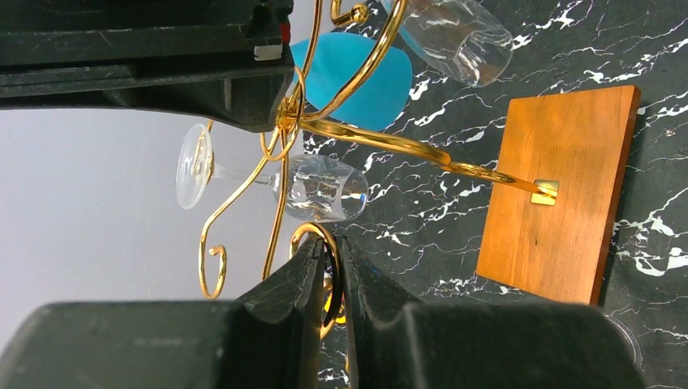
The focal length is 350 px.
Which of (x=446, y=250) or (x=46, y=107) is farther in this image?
(x=446, y=250)

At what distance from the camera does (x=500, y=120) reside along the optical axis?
43.9 centimetres

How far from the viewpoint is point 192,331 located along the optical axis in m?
0.032

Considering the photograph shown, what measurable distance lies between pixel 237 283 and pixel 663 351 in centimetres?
53.1

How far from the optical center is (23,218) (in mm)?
426

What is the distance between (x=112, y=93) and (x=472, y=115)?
438 millimetres

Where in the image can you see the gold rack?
(381, 142)

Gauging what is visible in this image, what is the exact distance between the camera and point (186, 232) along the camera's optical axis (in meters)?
0.551

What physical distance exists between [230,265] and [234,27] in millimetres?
530

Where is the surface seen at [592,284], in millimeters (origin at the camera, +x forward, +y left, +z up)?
(330, -243, -83)

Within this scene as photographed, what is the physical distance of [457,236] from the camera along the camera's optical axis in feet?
1.508

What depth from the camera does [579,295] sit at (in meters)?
0.337

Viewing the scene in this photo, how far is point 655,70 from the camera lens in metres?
0.333

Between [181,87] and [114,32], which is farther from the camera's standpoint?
[181,87]

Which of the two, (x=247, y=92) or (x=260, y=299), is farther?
(x=247, y=92)

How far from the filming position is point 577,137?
1.169ft

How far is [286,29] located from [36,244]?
0.485m

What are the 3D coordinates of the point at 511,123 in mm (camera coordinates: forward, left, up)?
(409, -204, 87)
